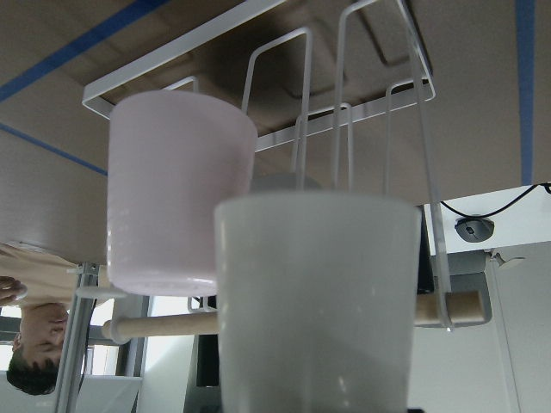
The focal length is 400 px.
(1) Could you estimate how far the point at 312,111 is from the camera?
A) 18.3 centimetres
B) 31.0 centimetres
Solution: B
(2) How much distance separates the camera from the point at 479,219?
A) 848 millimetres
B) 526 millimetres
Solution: A
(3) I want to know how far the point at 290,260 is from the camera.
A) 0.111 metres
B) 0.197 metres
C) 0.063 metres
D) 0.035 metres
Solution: A
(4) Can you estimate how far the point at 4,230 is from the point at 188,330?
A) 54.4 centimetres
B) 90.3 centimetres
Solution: A
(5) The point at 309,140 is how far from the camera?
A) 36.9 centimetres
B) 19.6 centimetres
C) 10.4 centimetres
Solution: A
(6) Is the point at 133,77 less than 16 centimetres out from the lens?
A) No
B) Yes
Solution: A
